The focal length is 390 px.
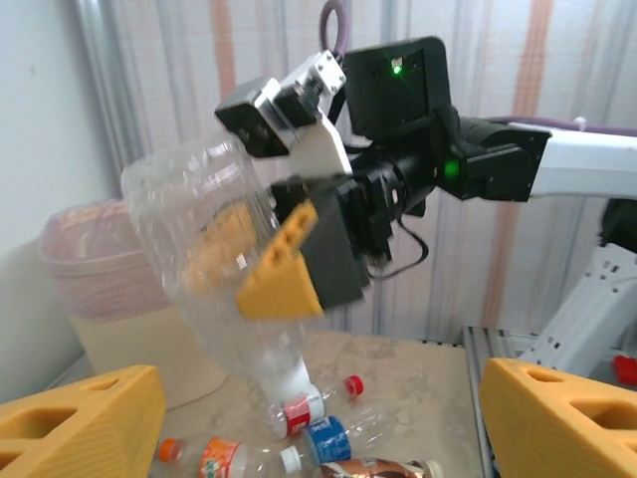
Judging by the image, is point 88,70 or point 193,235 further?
point 88,70

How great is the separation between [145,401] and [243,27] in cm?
73.4

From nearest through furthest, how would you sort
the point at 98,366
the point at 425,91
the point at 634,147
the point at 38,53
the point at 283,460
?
1. the point at 425,91
2. the point at 634,147
3. the point at 283,460
4. the point at 98,366
5. the point at 38,53

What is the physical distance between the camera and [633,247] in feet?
1.341

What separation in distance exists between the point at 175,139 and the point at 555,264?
78.8 cm

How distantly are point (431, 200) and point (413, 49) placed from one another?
49.9 cm

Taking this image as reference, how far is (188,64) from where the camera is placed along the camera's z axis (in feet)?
2.418

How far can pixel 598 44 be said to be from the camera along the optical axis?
0.577m

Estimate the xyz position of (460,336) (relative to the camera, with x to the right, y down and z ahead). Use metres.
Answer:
(0.310, 0.212, 0.823)

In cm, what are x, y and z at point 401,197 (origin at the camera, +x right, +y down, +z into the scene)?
(6.2, -2.8, 27.6)

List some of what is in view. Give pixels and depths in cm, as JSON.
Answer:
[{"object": "pale bin", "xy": [110, 300], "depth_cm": 51.8}]

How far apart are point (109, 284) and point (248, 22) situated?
499 millimetres

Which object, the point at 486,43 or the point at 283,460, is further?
the point at 486,43

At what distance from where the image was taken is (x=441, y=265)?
0.774 meters

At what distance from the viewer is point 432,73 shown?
0.878 feet

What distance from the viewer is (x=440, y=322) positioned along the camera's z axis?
0.825 metres

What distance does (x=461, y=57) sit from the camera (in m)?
0.626

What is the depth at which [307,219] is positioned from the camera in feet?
0.663
